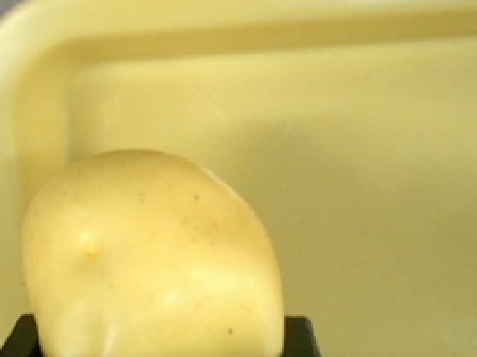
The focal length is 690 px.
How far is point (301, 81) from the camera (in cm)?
23.0
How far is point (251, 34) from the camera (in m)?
0.21
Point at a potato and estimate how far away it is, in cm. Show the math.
Pixel: (154, 286)
Opposite edges: (44, 354), (281, 337)
Span in the image = sqrt((281 - 44)^2 + (354 - 337)^2) = 238 px
Actual span: about 4.7 cm
Depth = focal length * actual span / span in the image = 690 * 4.7 / 238 = 13.6 cm
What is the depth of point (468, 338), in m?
0.24
